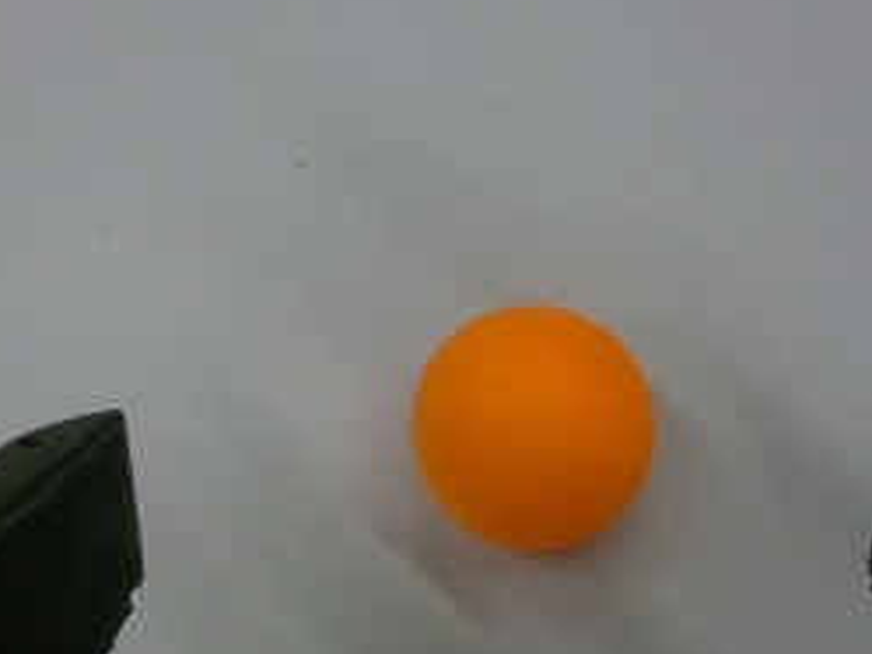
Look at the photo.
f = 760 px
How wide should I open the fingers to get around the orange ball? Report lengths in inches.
1.5 inches
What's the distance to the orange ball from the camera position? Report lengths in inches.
4.3 inches
